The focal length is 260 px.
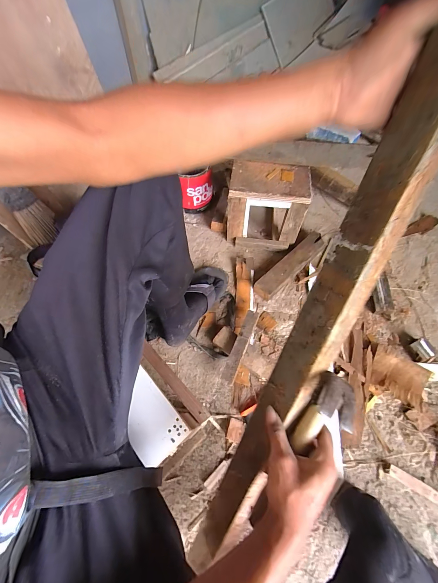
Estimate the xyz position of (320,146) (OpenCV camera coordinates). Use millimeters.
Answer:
(276, -396, 711)

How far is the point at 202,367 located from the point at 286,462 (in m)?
0.434

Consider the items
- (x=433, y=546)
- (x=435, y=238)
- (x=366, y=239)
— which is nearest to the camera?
(x=366, y=239)

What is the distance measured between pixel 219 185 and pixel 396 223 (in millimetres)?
783

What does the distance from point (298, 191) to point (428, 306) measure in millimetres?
528

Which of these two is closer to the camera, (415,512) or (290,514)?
(290,514)

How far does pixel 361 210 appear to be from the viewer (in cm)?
30.7

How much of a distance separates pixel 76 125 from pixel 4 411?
0.861 feet

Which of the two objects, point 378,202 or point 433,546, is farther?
point 433,546

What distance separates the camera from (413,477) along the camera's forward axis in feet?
1.961

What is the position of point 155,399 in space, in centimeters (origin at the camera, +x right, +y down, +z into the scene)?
(-11.8, 20.2, 48.8)

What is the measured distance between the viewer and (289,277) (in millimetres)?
781

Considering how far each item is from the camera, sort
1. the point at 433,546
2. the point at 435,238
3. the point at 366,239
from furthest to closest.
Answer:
1. the point at 435,238
2. the point at 433,546
3. the point at 366,239

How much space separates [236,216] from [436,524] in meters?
0.878

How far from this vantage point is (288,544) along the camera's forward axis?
26.8 cm

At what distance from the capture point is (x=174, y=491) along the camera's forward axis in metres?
0.588

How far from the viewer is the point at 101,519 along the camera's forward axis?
28.2cm

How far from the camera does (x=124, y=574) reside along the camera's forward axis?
263 millimetres

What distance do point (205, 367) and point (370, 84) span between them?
2.142 feet

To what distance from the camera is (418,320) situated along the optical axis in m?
0.760

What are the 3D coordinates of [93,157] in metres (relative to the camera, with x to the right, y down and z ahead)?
(-0.122, -0.130, 0.252)

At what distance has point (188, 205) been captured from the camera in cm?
91.3

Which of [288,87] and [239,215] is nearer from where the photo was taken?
[288,87]
